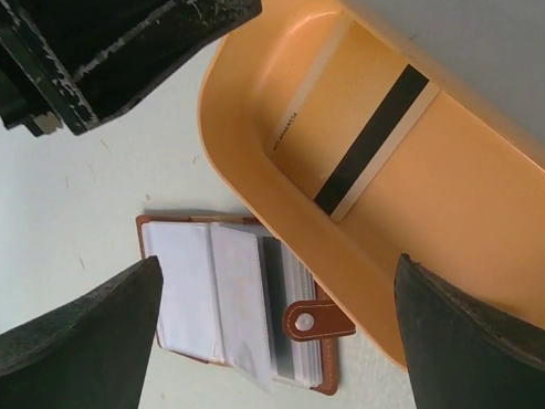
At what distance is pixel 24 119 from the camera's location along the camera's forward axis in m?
0.16

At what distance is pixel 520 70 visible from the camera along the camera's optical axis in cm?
19.4

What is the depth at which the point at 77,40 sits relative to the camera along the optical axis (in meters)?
0.16

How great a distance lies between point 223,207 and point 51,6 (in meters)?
0.17

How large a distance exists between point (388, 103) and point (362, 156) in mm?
29

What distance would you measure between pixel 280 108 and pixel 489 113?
107 mm

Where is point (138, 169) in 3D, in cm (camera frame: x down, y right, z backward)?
(-2.5, -9.7, -34.8)

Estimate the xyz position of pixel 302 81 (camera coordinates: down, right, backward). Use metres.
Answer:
(-0.064, 0.016, -0.250)

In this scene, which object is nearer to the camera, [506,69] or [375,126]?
[506,69]

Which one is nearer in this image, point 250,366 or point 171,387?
point 250,366

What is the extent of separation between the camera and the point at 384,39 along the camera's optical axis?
0.21m

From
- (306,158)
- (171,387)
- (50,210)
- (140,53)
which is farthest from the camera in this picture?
(50,210)

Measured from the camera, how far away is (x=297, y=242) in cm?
22.9

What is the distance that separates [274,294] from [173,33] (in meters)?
0.15

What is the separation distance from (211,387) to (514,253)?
0.760 ft

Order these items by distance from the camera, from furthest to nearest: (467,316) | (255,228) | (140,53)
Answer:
(255,228)
(140,53)
(467,316)

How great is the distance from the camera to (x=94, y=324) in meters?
0.10

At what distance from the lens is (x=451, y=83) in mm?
203

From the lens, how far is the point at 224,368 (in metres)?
0.33

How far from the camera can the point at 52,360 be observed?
0.08 metres

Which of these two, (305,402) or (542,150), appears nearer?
(542,150)

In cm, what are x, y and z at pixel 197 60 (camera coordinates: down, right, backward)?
(-8.9, -4.6, -29.8)

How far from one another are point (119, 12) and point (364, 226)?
14.8cm
